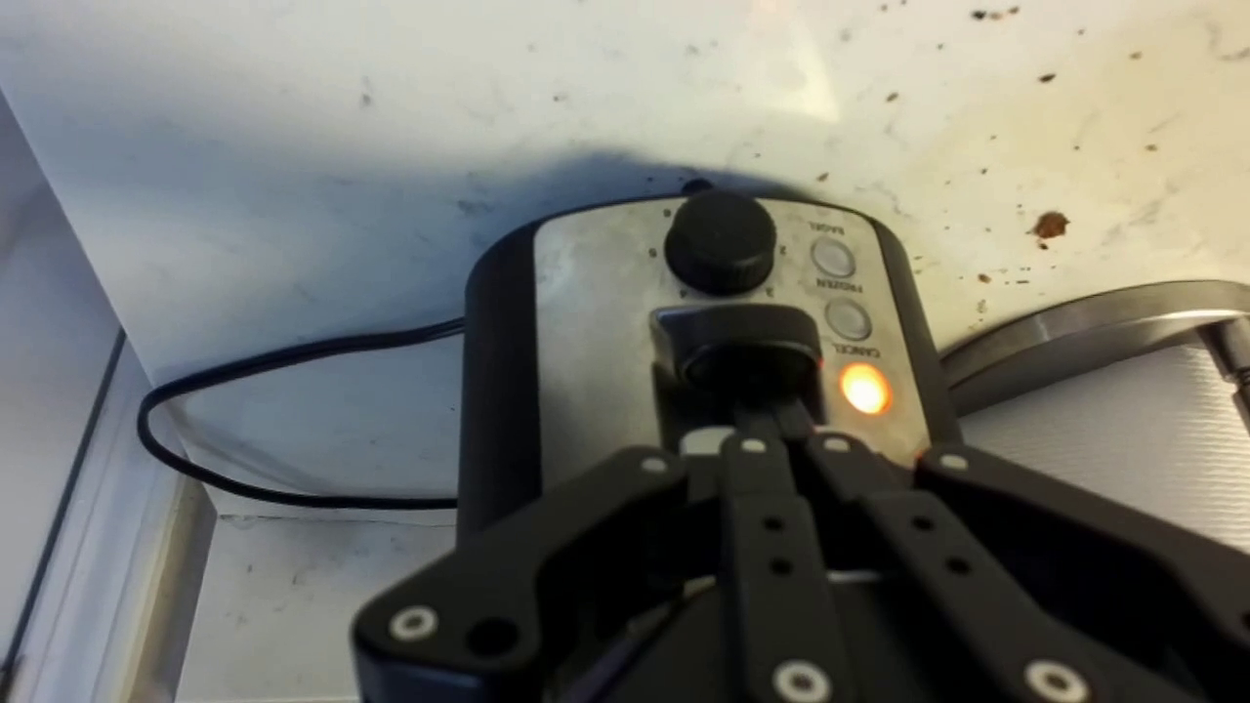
Input: Ranked by vertical place in the image, with rank 1 nearest the top edge, which of the orange light or the round dial has the higher-numbered rank?
Output: the orange light
Input: Compared with the spot now at the image centre, does the orange light slip out of the picture earlier or later when the camera turns left?
Output: earlier
Input: If the orange light were pushed a little toward the right edge of the frame, would it get farther from the centre?
Output: yes
